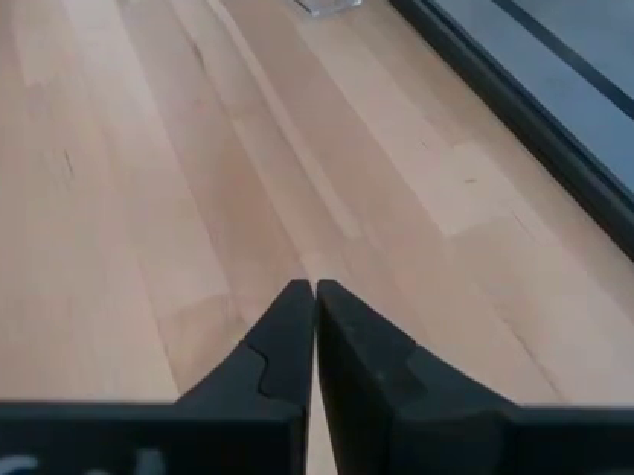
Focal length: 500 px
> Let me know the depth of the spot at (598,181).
34.3 cm.
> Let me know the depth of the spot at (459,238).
33.0 cm.
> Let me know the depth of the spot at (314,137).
37.0 cm.
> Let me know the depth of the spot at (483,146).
37.6 cm.
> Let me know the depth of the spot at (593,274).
32.3 cm.
